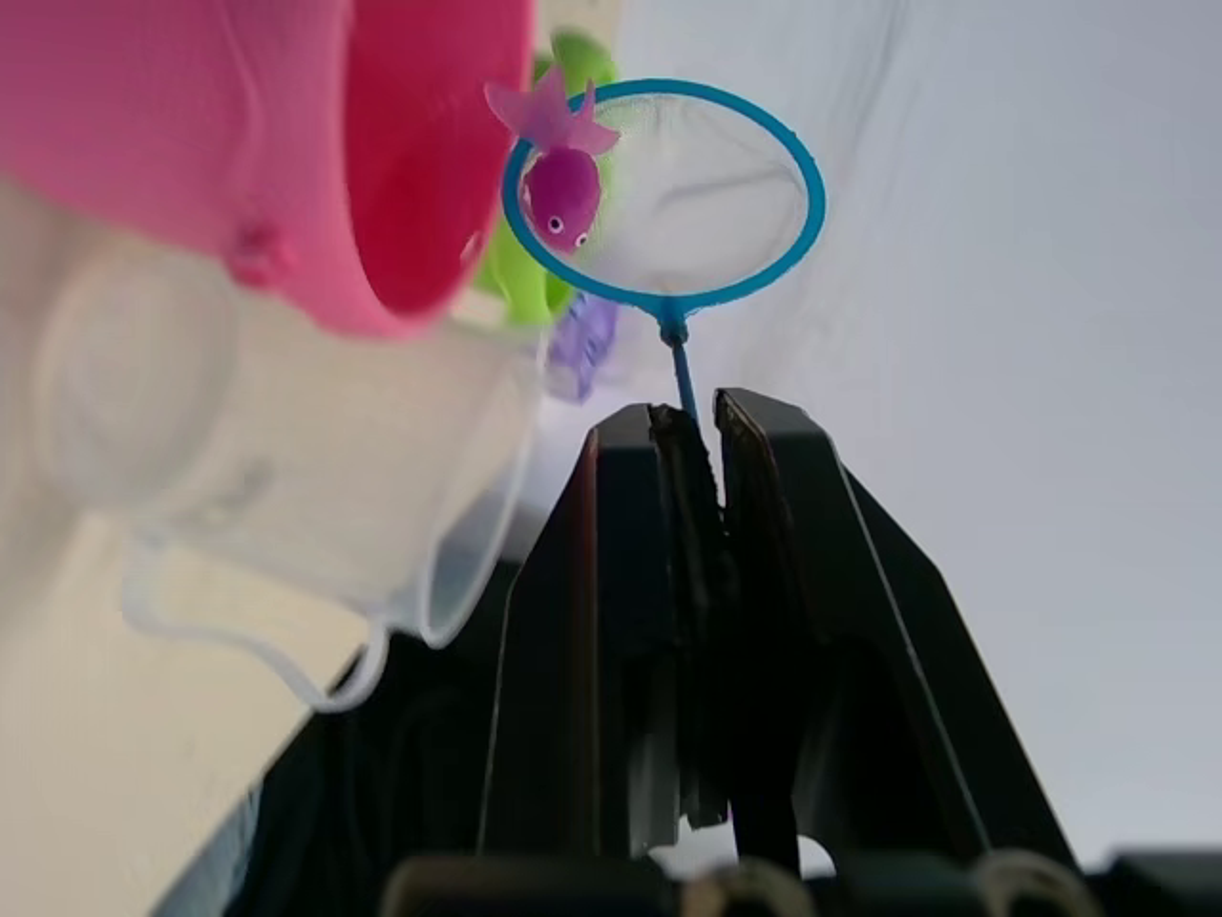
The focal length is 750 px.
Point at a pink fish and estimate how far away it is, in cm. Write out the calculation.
Pixel: (560, 188)
Opposite edges: (529, 169), (617, 138)
Span in pixels = √((617 - 529)² + (169 - 138)²) = 93 px
Physical span ≈ 2.1 cm
Distance from the camera = focal length · physical span / span in pixels = 750 · 2.1 / 93 = 16.9 cm
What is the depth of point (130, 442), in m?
0.210
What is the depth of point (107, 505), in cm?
21.3
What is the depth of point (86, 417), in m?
0.205
